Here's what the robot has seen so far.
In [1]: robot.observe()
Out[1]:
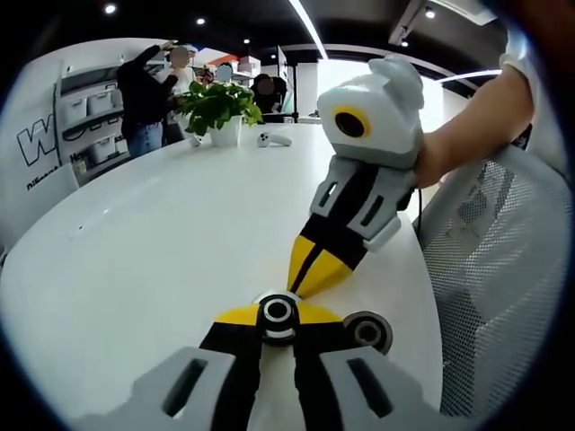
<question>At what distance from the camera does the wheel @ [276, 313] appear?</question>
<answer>Close to 11.6 cm.</answer>
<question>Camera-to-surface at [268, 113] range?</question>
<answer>Looks like 181.1 cm.</answer>
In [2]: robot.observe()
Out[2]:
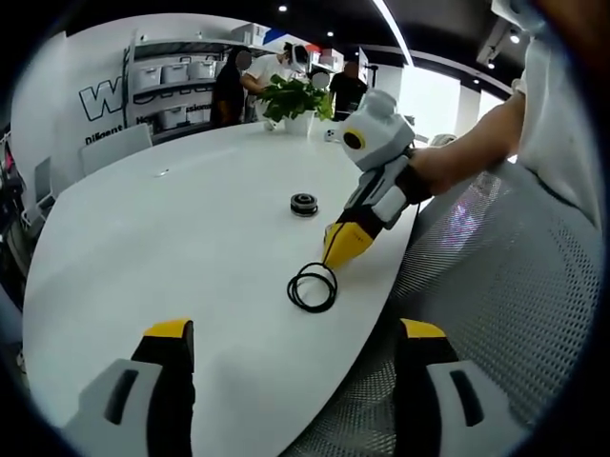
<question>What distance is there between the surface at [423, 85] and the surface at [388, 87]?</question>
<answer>Best guess: 98.7 cm.</answer>
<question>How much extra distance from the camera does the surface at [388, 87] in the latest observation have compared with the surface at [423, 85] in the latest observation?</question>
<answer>54.4 cm more distance.</answer>
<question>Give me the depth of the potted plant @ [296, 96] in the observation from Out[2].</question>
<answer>Roughly 73.1 cm from the viewpoint.</answer>
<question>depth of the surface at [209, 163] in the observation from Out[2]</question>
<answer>Around 48.8 cm.</answer>
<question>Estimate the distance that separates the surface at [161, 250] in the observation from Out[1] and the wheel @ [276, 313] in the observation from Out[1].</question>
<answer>Looks like 16.5 cm.</answer>
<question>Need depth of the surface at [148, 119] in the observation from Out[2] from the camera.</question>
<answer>Its depth is about 163.4 cm.</answer>
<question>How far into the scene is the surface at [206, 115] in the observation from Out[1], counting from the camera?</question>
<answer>Looks like 61.5 cm.</answer>
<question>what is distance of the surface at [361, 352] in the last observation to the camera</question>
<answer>14.5 cm from the camera.</answer>
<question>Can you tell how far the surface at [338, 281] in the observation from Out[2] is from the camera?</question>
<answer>Somewhere near 20.6 cm.</answer>
